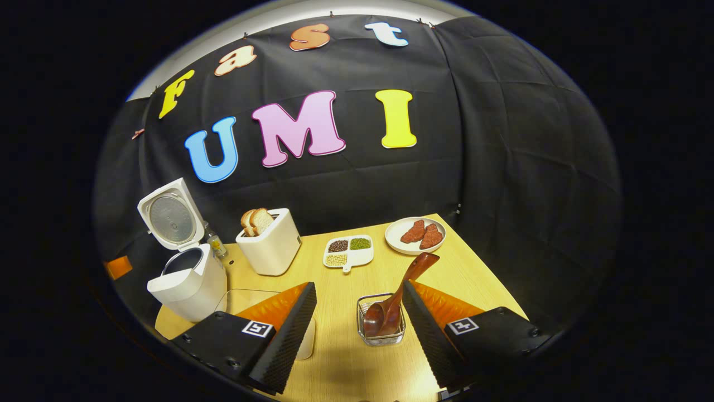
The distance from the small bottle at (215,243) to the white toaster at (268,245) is 0.354 meters.
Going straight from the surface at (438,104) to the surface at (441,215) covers 0.663 meters.
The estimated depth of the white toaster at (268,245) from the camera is 0.441 meters.
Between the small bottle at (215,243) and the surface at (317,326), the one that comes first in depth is the surface at (317,326).
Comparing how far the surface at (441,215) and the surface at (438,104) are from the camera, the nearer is the surface at (438,104).
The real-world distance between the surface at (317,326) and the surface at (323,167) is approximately 0.626 meters.
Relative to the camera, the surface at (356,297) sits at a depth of 0.372 meters.
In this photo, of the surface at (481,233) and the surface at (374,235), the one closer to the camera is the surface at (374,235).
